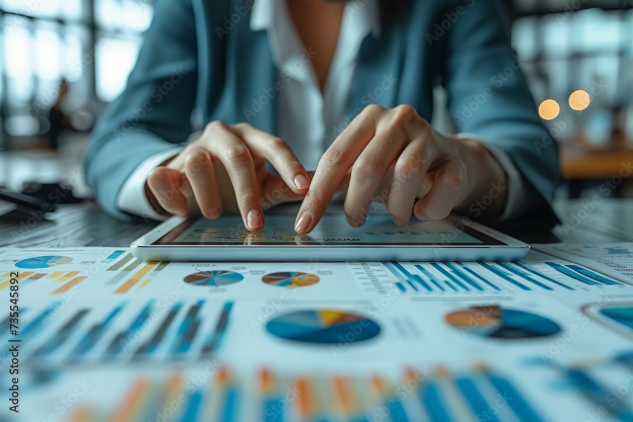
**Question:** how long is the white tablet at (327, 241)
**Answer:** 22.4 centimetres

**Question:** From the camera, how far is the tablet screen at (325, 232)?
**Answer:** 43.3 centimetres

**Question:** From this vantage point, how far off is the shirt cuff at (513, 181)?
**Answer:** 50.6 centimetres

